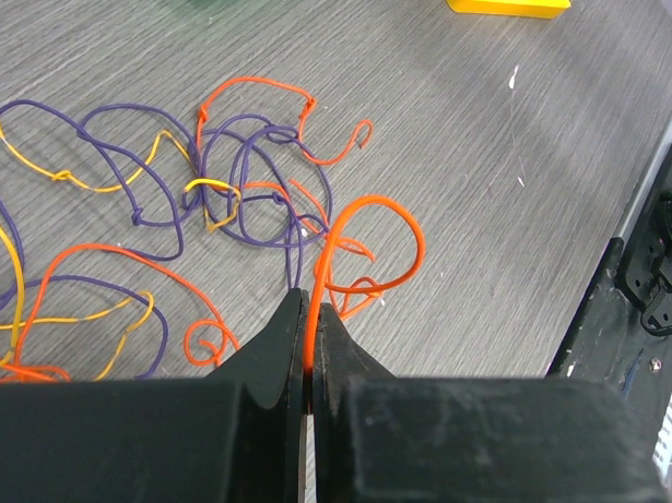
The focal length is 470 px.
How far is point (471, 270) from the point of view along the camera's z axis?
0.317 m

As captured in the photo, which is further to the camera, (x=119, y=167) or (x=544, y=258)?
(x=544, y=258)

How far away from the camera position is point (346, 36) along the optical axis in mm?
309

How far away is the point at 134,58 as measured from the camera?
0.241m

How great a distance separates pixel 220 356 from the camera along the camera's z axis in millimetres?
228

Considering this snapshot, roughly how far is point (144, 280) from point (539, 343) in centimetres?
26.2

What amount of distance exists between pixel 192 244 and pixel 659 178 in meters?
0.427

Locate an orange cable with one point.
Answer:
(370,207)

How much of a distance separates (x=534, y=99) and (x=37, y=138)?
354mm

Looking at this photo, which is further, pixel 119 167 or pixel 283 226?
pixel 283 226

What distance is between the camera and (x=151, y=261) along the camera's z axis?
224 mm

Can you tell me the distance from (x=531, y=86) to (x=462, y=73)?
74 millimetres

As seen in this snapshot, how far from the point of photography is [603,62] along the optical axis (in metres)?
0.448

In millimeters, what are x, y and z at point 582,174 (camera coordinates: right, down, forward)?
(205, -64, 397)

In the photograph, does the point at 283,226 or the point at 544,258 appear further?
the point at 544,258

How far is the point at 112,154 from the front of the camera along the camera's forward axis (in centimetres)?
22.6

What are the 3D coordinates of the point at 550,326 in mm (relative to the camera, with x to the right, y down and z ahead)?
(152, 54, 340)

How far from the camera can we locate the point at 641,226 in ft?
1.333
